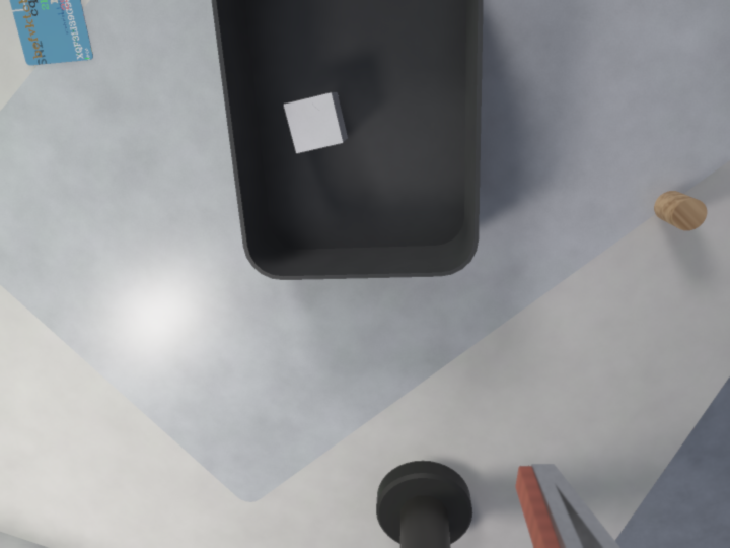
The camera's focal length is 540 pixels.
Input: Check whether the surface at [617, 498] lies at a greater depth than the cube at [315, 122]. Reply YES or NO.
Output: YES
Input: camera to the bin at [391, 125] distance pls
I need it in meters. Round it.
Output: Approx. 0.41 meters
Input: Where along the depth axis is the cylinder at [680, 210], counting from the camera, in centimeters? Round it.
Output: Approx. 39 centimeters
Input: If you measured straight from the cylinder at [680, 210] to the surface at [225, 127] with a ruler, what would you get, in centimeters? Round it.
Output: Approx. 34 centimeters
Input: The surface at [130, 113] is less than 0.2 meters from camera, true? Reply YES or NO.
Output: NO
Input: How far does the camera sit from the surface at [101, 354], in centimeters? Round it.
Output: Approx. 50 centimeters
